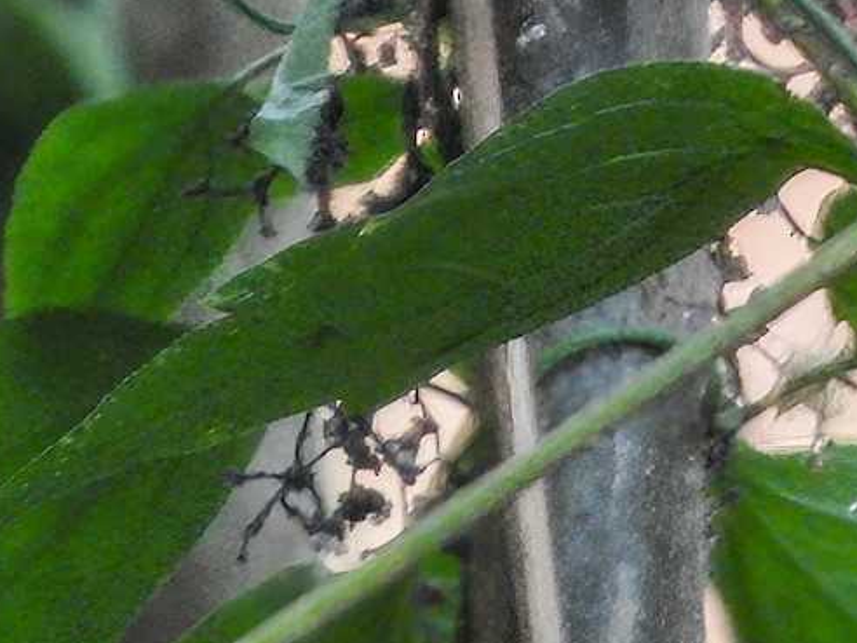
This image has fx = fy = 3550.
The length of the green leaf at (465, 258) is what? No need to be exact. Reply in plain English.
It comes to about 79 millimetres.

